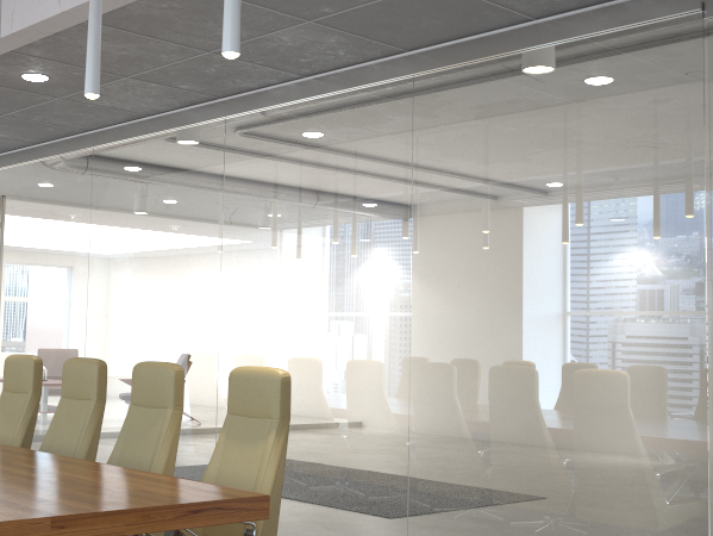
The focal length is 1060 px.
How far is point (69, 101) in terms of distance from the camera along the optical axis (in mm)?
8659

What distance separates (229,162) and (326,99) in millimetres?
1160

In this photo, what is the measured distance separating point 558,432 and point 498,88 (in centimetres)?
212

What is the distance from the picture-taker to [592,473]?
6039mm

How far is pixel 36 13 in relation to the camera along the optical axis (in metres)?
6.45

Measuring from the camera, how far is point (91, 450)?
6.30 meters

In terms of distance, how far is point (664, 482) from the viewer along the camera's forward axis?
5.75 meters

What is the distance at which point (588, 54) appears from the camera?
6.22 meters

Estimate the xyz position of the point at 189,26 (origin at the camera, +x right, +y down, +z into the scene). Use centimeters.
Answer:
(-105, -152, 656)

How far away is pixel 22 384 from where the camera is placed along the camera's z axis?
702 centimetres

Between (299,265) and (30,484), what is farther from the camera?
(299,265)

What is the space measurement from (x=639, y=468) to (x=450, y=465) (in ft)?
4.20

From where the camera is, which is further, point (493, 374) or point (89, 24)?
point (493, 374)

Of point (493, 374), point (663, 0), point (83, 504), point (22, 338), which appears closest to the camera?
point (83, 504)

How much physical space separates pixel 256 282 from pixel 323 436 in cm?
135

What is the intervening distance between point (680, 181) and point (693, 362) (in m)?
0.96

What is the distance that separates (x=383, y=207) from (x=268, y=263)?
122cm

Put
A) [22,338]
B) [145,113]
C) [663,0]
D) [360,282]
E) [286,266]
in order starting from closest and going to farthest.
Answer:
[663,0], [360,282], [286,266], [145,113], [22,338]

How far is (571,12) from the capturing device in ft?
20.6

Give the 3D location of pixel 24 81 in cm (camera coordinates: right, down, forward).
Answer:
(-258, -145, 798)

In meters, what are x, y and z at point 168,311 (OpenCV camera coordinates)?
(-1.60, 0.37, 8.89)

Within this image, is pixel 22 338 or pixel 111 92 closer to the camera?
pixel 111 92

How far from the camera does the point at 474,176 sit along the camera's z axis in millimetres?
6737
